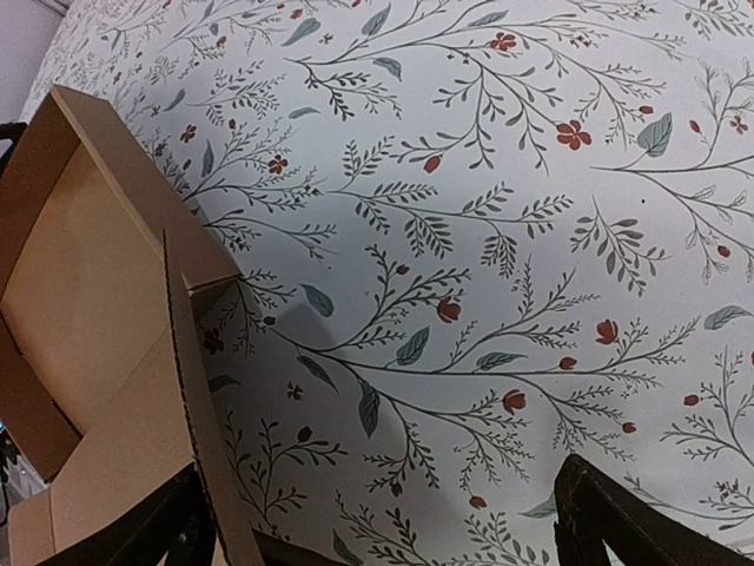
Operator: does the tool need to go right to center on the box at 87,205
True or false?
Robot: False.
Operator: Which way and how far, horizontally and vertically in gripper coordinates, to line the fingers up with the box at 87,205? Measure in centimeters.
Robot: Left 22.0 centimetres, up 3.6 centimetres.
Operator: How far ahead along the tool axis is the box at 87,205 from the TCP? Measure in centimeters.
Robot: Approximately 18.4 centimetres.
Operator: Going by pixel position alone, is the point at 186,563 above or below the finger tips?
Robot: Below.
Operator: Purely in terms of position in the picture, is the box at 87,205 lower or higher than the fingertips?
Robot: Higher.
